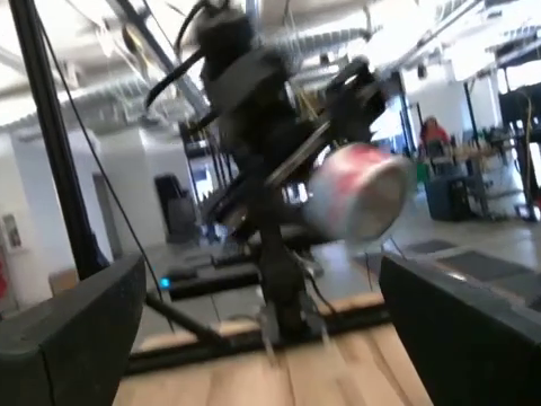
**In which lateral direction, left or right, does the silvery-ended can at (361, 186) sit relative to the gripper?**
Right.

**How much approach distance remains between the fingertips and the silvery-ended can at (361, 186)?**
124 mm.

